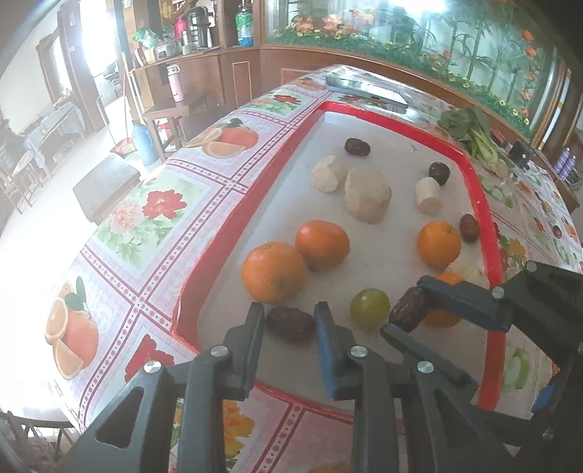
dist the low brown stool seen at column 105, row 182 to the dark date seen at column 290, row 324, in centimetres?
91.0

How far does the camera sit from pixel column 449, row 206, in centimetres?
18.6

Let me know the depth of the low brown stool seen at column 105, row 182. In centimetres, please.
61.3

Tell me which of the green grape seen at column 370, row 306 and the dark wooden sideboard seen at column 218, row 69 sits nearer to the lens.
green grape

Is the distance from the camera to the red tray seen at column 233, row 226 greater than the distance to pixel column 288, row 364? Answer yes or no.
yes

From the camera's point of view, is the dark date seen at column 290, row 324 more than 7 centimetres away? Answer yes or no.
yes

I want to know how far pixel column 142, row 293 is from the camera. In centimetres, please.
13.0

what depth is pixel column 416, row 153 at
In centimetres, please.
23.4

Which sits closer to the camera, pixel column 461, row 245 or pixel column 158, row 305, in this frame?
pixel column 158, row 305

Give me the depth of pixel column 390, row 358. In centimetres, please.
11.5

